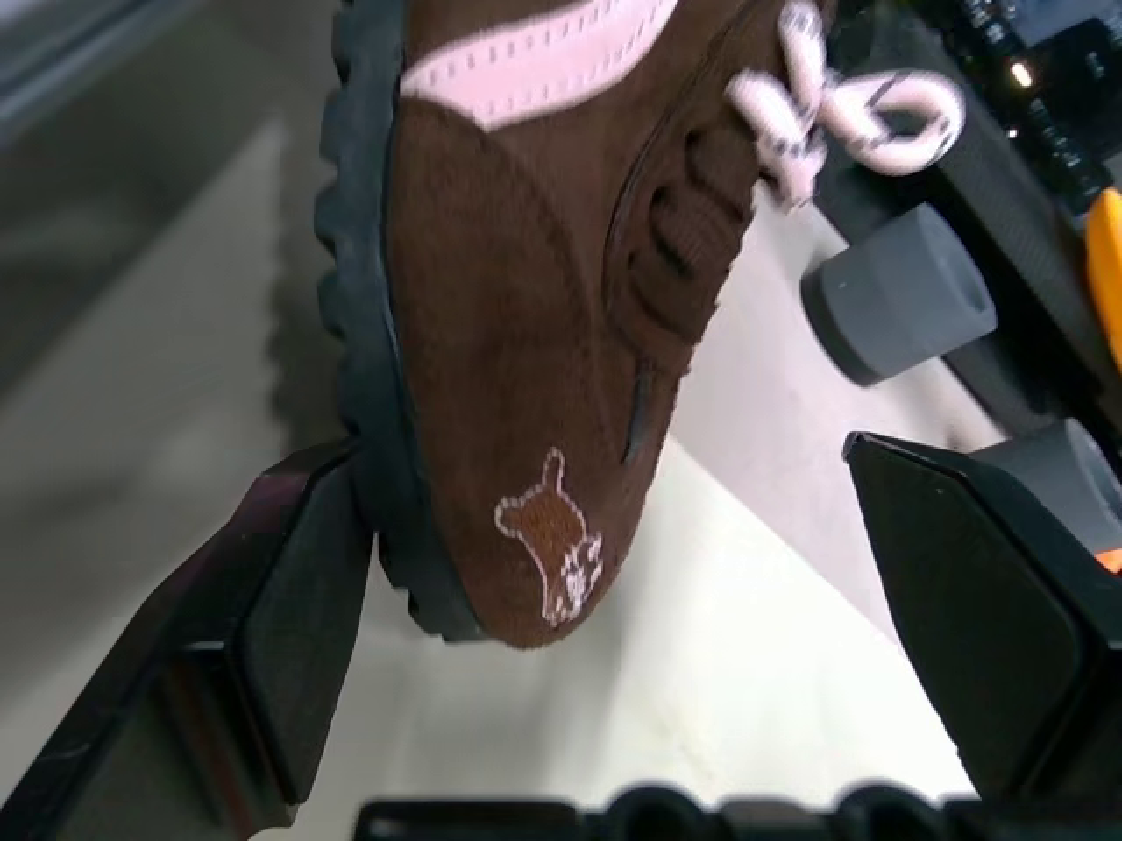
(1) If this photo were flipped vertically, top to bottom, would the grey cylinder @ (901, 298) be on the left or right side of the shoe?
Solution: Right.
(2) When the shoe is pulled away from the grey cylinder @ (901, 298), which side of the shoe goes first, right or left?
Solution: Left.
